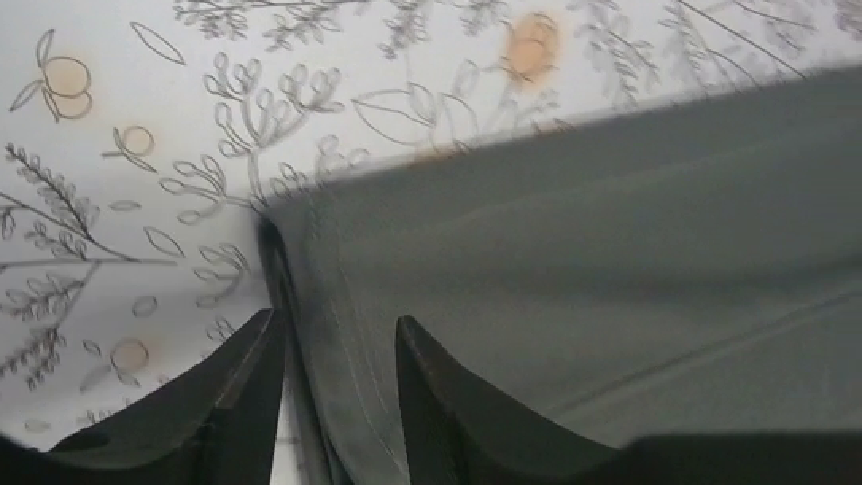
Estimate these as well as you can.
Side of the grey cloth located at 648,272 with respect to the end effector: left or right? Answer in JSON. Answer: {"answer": "right"}
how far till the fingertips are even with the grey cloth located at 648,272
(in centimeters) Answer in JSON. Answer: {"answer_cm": 5.7}
